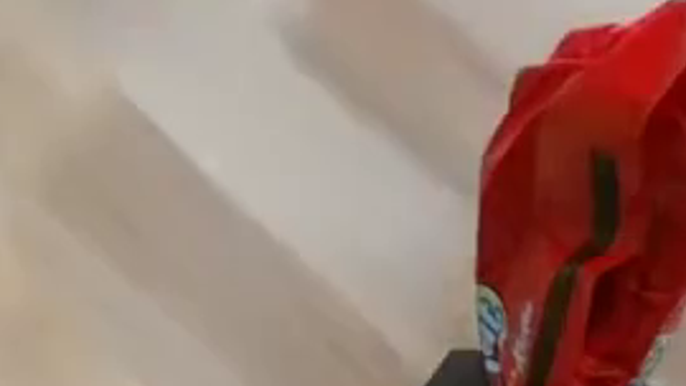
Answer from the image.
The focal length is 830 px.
How far off is the spot at (120, 85) from whoever took this picture (centimeters)? Just the number.

18.8

Work out how far the spot at (517, 44) is from the camera's viewpoint. In centimeters, please. Just the number.

16.3

The red candy at (616, 191) — depth (centimeters)? Just the number.

7.4

distance camera the spot at (171, 97)
In centimeters, please. Just the number.

18.4

Estimate the distance between the camera and the spot at (196, 252). In centimeters, please. Just the number.

18.3

Give the depth of the spot at (666, 138) relative to the camera. In centimeters, please. Just the number.

7.2

What's the distance to the spot at (524, 255) from the camera position (centimeters)? Just the number.

8.0

